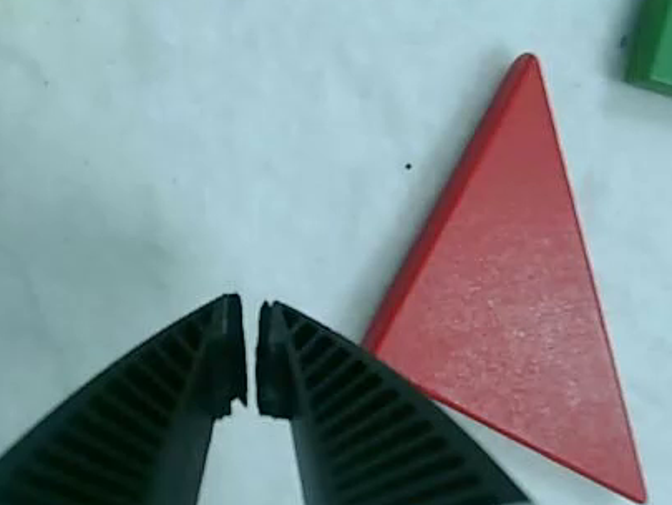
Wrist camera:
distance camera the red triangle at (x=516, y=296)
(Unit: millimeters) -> Around 145 millimeters
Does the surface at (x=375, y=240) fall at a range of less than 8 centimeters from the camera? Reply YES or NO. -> NO
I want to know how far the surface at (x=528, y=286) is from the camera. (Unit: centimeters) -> Around 14.5 centimeters
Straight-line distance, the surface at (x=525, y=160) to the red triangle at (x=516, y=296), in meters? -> Around 0.026 meters
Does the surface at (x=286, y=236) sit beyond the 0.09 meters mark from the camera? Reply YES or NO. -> YES
